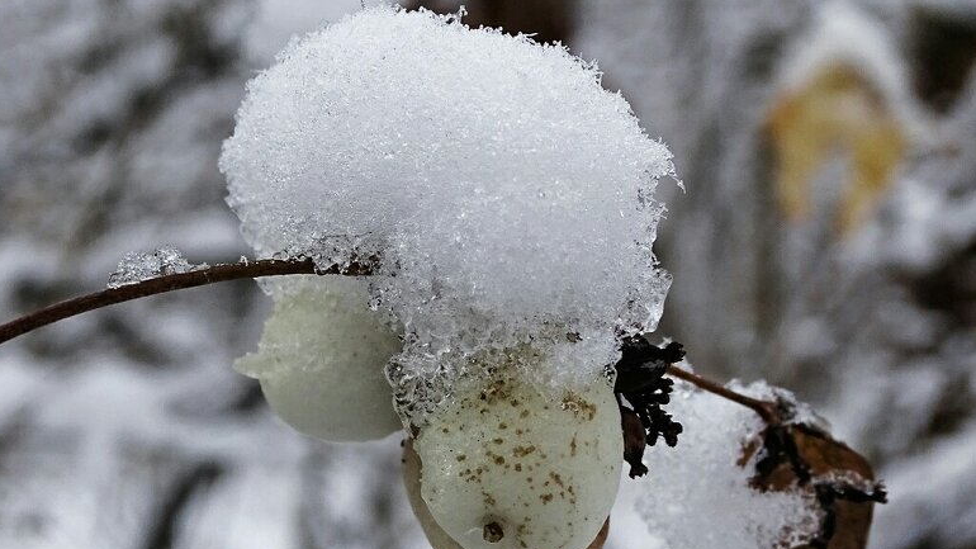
<question>At what distance from the camera does the clump of snow near (458, 190) appear (inches)?</question>
<answer>3.2 inches</answer>
<question>What's the range from the camera to pixel (530, 446) (inches)?</question>
<answer>3.1 inches</answer>
<question>How far is the clump of snow near (458, 190) away from the brown twig near (729, 393) (inches)?</question>
<answer>0.8 inches</answer>
<question>Please report the distance between the lens and the brown twig near (729, 393). (in inches)</question>
<answer>3.4 inches</answer>
